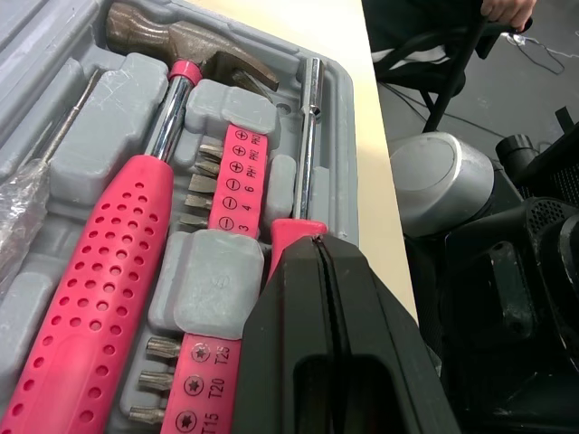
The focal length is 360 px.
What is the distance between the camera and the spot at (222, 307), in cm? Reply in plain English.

That's 9.6 cm.

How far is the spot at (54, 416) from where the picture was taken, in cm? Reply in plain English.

It's 7.6 cm away.

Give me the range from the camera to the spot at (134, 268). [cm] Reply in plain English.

The camera is 9.7 cm from the spot at (134, 268).

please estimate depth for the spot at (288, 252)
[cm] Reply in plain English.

Estimated at 9.1 cm.

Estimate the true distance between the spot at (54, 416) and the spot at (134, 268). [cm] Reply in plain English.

Around 3.6 cm.

